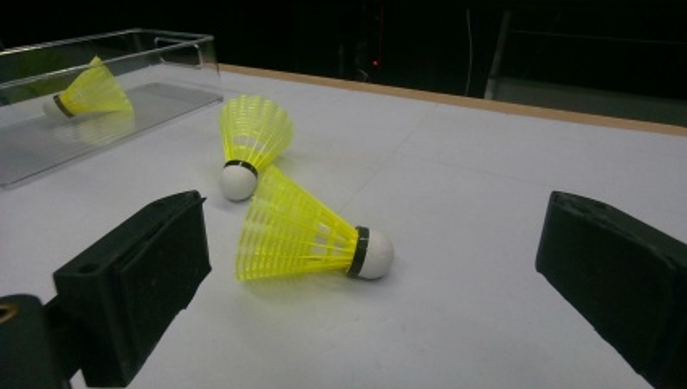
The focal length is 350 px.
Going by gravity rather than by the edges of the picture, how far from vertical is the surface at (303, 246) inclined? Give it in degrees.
29°
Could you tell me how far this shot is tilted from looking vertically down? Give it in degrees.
56°
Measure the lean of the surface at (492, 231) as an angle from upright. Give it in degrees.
90°
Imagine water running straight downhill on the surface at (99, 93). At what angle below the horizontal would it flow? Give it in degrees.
81°
